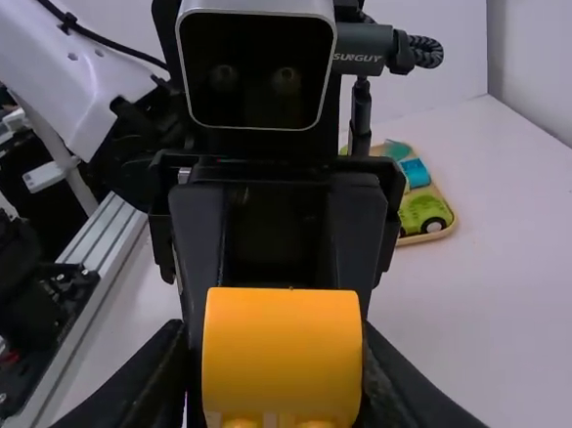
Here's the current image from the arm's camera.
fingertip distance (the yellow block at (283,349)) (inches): 0.8
